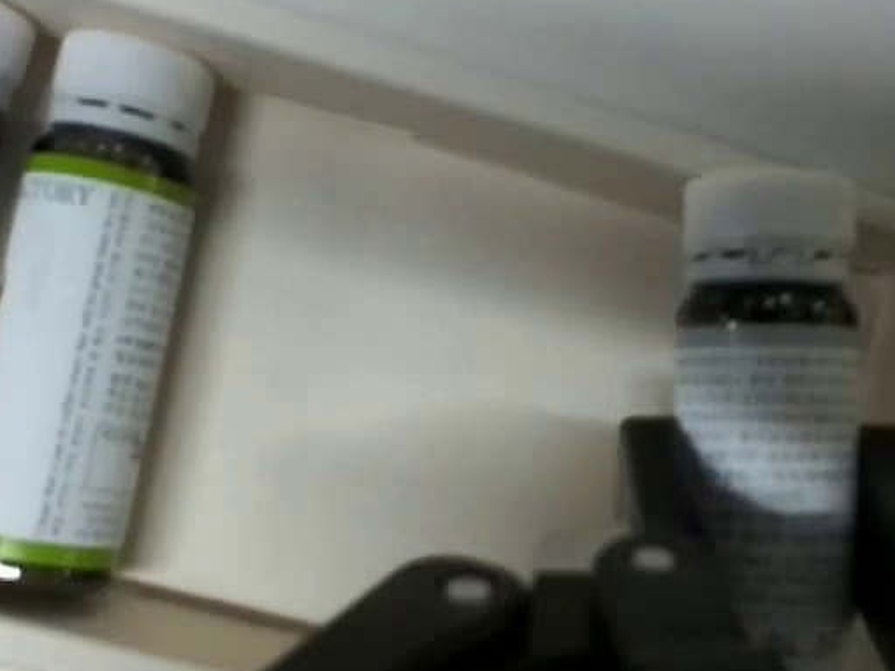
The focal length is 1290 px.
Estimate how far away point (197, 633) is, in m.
0.192
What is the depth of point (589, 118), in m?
0.182
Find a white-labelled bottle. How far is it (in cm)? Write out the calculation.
Pixel: (772, 387)
Edge pixels: (699, 461), (855, 467)
Size in pixels = sqrt((855 - 699)**2 + (467 - 461)**2) = 156 px
Physical size ~ 1.9 cm
Distance = focal length * physical size / size in pixels = 1290 * 1.9 / 156 = 15.7 cm
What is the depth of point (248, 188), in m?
0.201
